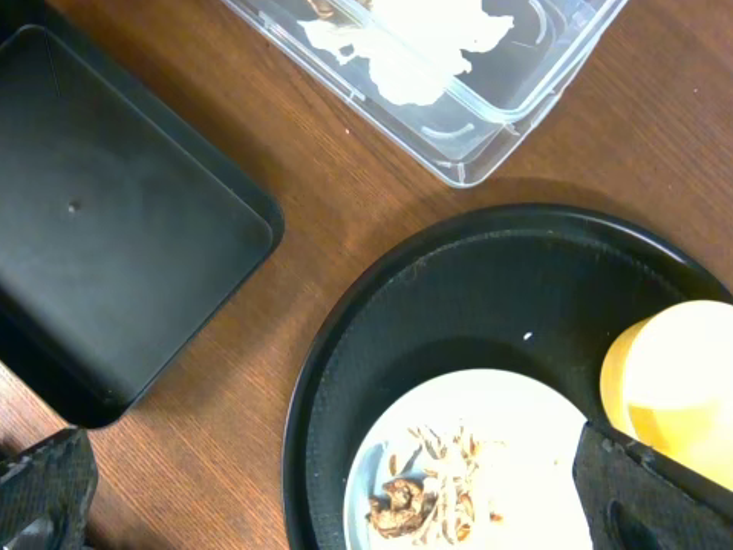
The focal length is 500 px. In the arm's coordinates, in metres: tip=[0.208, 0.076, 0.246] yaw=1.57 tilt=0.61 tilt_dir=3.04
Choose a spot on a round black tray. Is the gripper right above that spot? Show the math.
Round black tray: at (513, 288)
Where the gripper would land: (311, 378)
Error right in the image ≈ 0.147 m
Error up in the image ≈ 0.066 m
Image right, in the arm's axes = (cos(yaw), sin(yaw)) = (cos(1.57), sin(1.57)) = (0.001, 1.000)
Image up, in the arm's axes = (-sin(yaw), cos(yaw)) = (-1.000, 0.001)
Move = error right * image right + error up * image up = 0.147 * (0.001, 1.000) + 0.066 * (-1.000, 0.001) = (-0.066, 0.147) m
Target = tip + move = (0.208, 0.076) + (-0.066, 0.147) = (0.142, 0.223) m
Length of the move = sqrt((-0.066)^2 + 0.147^2) = 0.161 m
Lined up (within 0.02 m)? 0.161 >= 0.02, so no
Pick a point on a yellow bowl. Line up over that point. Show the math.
Yellow bowl: at (700, 383)
Where the gripper would land: (311, 378)
Error right in the image ≈ 0.279 m
Error up in the image ≈ -0.002 m
Image right, in the arm's axes = (cos(yaw), sin(yaw)) = (cos(1.57), sin(1.57)) = (0.001, 1.000)
Image up, in the arm's axes = (-sin(yaw), cos(yaw)) = (-1.000, 0.001)
Move = error right * image right + error up * image up = 0.279 * (0.001, 1.000) + (-0.002) * (-1.000, 0.001) = (0.002, 0.279) m
Target = tip + move = (0.208, 0.076) + (0.002, 0.279) = (0.210, 0.355) m
Length of the move = sqrt(0.002^2 + 0.279^2) = 0.279 m
Lined up before the move (within 0.02 m)? 0.279 >= 0.02, so no
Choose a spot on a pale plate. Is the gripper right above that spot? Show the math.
Pale plate: at (516, 412)
Where the gripper would land: (311, 378)
Error right in the image ≈ 0.144 m
Error up in the image ≈ -0.022 m
Image right, in the arm's axes = (cos(yaw), sin(yaw)) = (cos(1.57), sin(1.57)) = (0.001, 1.000)
Image up, in the arm's axes = (-sin(yaw), cos(yaw)) = (-1.000, 0.001)
Move = error right * image right + error up * image up = 0.144 * (0.001, 1.000) + (-0.022) * (-1.000, 0.001) = (0.022, 0.144) m
Target = tip + move = (0.208, 0.076) + (0.022, 0.144) = (0.230, 0.220) m
Length of the move = sqrt(0.022^2 + 0.144^2) = 0.146 m
Lined up (within 0.02 m)? 0.146 >= 0.02, so no
